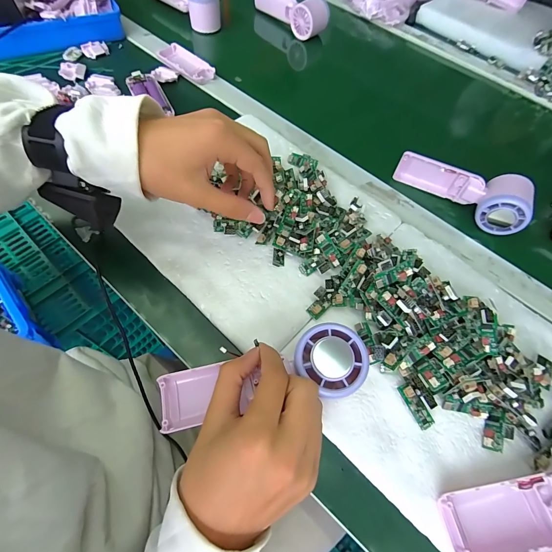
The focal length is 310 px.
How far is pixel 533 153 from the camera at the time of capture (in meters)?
0.680

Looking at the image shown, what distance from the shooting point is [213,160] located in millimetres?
251

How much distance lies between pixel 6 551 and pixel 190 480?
12.4 cm

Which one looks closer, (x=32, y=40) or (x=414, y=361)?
(x=414, y=361)

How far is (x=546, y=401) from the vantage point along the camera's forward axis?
0.929 ft

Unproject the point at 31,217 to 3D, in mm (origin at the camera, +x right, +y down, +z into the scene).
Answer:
(-583, -139, 737)

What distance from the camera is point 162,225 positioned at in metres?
0.346

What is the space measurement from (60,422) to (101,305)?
1.352 ft

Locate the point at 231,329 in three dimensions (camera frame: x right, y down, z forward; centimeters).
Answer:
(-4.3, 5.1, 29.9)

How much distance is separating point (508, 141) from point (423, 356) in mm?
764

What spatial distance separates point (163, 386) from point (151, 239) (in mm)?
165

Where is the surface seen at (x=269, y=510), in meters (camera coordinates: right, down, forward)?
(-0.004, 0.148, 0.195)

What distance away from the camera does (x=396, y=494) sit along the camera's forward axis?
9.68 inches

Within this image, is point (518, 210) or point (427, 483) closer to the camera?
point (427, 483)

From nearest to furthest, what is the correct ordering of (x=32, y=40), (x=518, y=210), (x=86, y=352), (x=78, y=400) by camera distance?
(x=78, y=400) → (x=518, y=210) → (x=86, y=352) → (x=32, y=40)

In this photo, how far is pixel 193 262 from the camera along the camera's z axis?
1.086 feet

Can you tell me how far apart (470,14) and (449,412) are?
0.822 m

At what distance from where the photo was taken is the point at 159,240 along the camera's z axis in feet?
1.117

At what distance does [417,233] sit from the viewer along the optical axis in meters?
0.366

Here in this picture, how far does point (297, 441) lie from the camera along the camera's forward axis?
0.624ft

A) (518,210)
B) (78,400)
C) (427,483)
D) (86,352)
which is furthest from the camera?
(86,352)

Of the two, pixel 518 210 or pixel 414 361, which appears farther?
pixel 518 210

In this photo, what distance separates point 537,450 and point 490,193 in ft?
0.922
